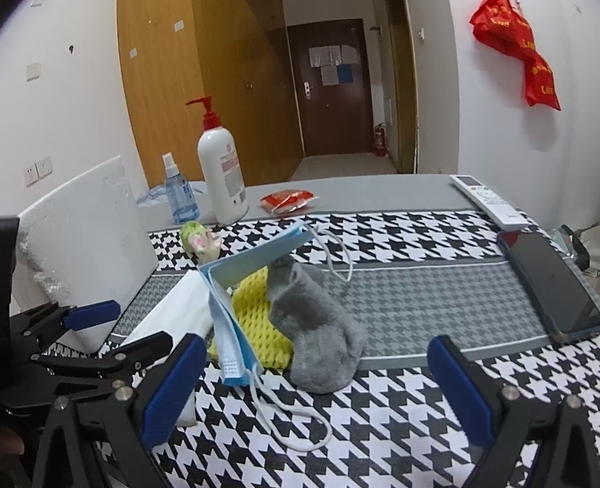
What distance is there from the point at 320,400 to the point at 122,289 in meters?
0.252

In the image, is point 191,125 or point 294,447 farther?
point 191,125

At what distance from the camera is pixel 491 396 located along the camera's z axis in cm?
5.5

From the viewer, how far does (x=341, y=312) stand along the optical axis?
0.541ft

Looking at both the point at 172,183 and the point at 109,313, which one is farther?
the point at 172,183

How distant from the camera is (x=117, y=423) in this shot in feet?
0.159

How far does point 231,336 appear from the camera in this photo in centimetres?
17.0

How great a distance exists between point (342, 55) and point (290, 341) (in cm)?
387.2

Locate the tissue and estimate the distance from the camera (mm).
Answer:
[176,311], 220 mm

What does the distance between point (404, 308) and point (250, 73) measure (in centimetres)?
218.8

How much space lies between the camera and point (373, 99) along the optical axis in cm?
321.5

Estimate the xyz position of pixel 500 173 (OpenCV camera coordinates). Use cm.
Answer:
(101.5, -38.5, 104.7)

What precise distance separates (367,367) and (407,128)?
8.971ft

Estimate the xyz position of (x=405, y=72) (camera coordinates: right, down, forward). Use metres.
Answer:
(0.986, -1.687, 2.047)

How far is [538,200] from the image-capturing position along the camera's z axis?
41.19 inches

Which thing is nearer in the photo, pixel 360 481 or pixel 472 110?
pixel 360 481

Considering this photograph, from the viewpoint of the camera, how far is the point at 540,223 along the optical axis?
1.106 meters

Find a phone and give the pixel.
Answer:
(549,285)

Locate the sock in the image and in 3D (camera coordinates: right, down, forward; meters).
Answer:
[321,332], at (0.013, 0.056, 0.162)

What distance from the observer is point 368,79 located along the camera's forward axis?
3.068 meters
